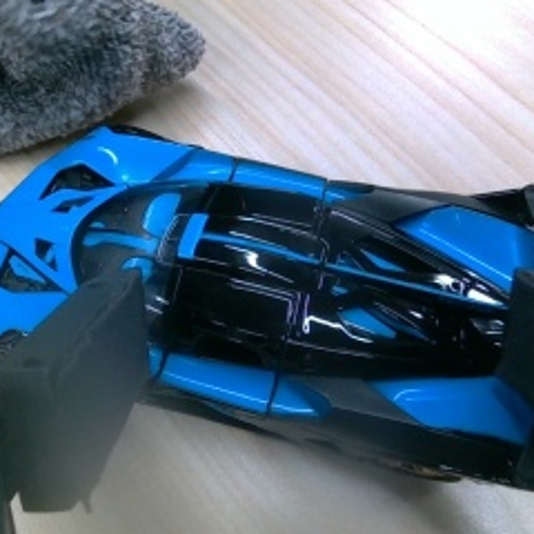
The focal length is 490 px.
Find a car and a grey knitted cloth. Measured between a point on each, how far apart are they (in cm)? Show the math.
Car: at (325, 283), depth ≈ 10.5 cm
Grey knitted cloth: at (87, 52), depth ≈ 14.1 cm
Difference in the image plane ≈ 9.4 cm
Depth difference = 14.1 − 10.5 = 3.6 cm
Total distance = √(difference in the image plane² + depth difference²) = √(9.4² + 3.6²) = 10.1 cm
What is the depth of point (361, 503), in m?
0.114
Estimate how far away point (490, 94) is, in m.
0.172
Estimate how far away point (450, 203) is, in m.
0.104
